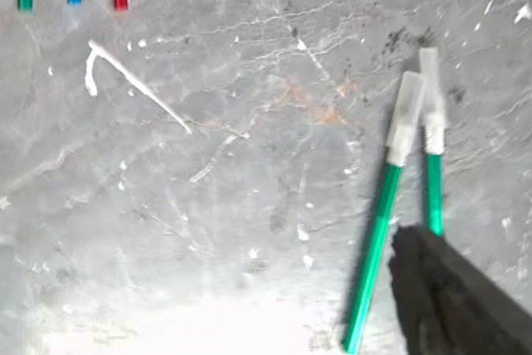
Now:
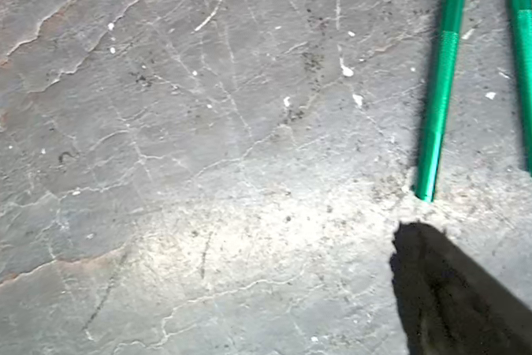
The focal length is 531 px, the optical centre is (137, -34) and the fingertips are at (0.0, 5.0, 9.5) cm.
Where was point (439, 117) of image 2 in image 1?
[367, 285]
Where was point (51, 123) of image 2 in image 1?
[58, 243]
